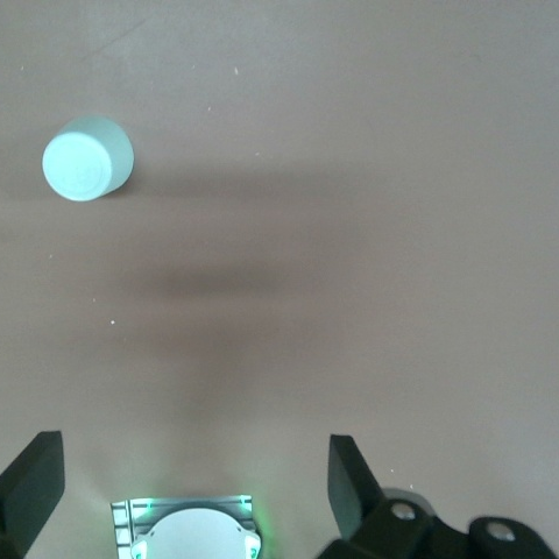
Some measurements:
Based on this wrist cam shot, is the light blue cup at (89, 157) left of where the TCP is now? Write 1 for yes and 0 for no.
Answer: 1
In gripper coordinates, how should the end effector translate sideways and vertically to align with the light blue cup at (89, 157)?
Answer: 10.2 centimeters to the left, 13.6 centimeters up
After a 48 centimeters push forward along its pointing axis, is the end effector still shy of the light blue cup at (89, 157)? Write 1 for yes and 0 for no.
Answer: 0
